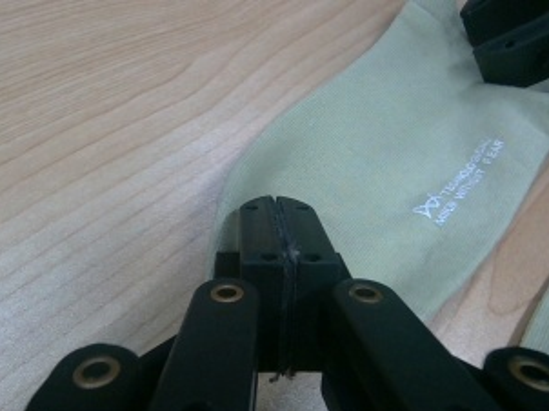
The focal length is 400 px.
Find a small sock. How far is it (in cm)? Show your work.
Position in the image: (411, 146)
Edges: (318, 90), (485, 255)
Size in the image = sqrt((485 - 318)**2 + (255 - 90)**2) = 235 px
Actual size ~ 7.9 cm
Depth = focal length * actual size / size in the image = 400 * 7.9 / 235 = 13.4 cm
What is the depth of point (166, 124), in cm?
13.3
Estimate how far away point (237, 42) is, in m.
0.157
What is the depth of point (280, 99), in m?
0.146
